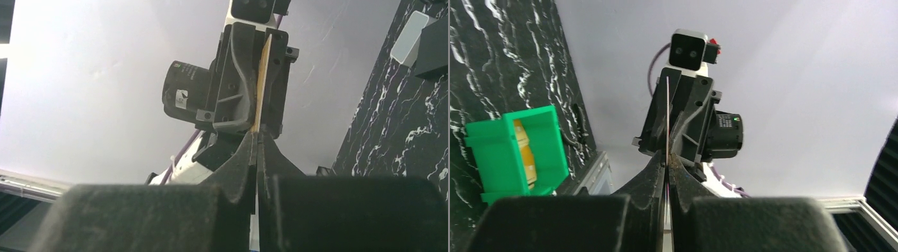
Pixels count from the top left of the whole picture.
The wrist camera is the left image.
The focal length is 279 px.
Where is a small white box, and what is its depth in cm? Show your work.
Position in the image: (409, 40)
Edges: (399, 63), (423, 14)
Apparent size = sqrt((423 - 399)^2 + (63 - 14)^2) = 55 px
Real size: about 10.5 cm
Distance from the camera = focal length * real size / apparent size = 279 * 10.5 / 55 = 53.3 cm
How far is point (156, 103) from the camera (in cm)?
79.1
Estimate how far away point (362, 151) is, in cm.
66.5
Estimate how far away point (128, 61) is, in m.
0.759
